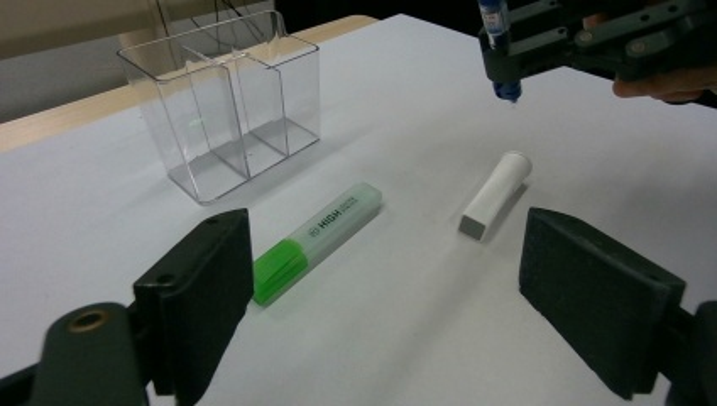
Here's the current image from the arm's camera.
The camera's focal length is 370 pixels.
Between the surface at (x=173, y=31) and the surface at (x=24, y=229), the one lying at greater depth is the surface at (x=173, y=31).
Given the surface at (x=602, y=320) and the surface at (x=653, y=252), the farther one from the lens is the surface at (x=653, y=252).
From the look of it, the surface at (x=692, y=235) is 28 cm from the camera.
